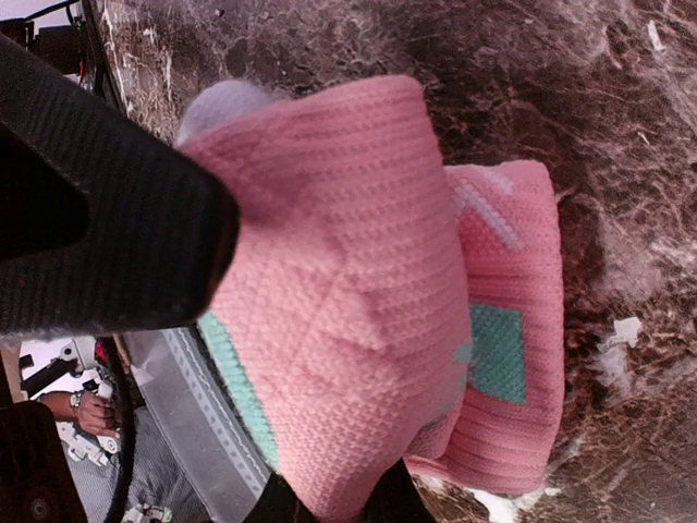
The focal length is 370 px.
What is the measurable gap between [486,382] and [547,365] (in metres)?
0.01

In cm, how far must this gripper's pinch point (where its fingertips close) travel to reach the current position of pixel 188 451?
44.4

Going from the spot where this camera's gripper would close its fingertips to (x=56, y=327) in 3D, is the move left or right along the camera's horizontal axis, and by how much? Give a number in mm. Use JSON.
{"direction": "left", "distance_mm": 34}

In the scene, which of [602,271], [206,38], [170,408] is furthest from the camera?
[170,408]

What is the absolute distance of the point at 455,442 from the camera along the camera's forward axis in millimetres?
83

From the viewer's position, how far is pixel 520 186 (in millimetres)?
66

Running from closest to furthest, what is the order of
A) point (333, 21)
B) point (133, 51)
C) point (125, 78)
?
point (333, 21), point (133, 51), point (125, 78)

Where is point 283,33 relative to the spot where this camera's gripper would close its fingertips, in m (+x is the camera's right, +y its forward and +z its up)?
(-0.019, 0.014, 0.128)

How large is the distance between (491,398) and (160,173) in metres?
0.08

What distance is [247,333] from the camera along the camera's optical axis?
0.05m

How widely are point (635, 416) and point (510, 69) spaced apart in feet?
0.27

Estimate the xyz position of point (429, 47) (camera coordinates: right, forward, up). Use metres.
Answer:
(0.021, 0.076, 0.050)

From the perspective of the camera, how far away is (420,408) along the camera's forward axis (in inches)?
2.00

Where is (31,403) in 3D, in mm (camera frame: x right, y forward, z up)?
(-94, 82, -44)

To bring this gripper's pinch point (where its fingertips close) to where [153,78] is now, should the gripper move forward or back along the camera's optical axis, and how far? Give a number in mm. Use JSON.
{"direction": "forward", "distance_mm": 103}

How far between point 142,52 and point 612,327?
0.933 ft

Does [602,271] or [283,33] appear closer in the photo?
[602,271]

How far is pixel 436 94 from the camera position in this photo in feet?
0.26

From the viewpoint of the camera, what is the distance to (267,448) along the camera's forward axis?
5.7 cm

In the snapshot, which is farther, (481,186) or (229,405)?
(229,405)

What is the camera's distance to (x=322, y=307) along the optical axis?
0.05 meters

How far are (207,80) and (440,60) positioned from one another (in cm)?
11.7

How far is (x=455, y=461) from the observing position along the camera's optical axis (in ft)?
0.27

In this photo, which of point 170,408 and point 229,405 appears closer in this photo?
point 229,405

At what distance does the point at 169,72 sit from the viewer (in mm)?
178

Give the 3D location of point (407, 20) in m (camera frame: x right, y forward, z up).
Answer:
(0.017, 0.077, 0.059)
